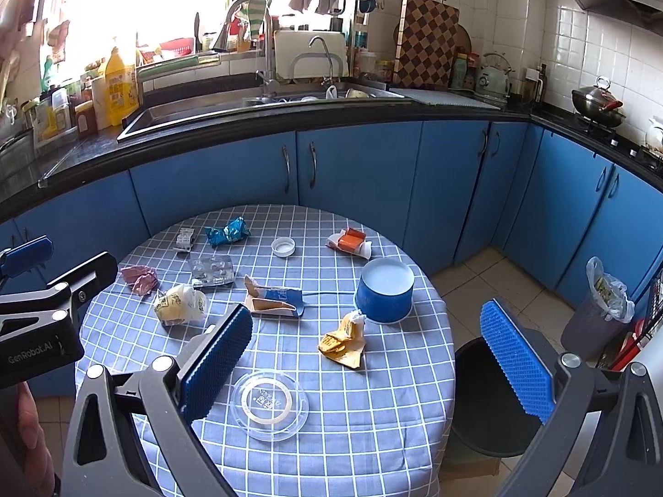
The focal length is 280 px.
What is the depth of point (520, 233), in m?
1.278
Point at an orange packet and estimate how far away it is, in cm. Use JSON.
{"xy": [350, 241], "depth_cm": 44.5}
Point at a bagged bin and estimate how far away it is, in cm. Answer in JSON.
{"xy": [600, 310], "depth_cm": 74.5}
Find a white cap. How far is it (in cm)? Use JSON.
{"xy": [283, 246], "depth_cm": 46.0}
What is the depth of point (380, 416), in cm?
24.7
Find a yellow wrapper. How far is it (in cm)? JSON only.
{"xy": [343, 339], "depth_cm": 31.1}
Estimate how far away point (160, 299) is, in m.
0.287
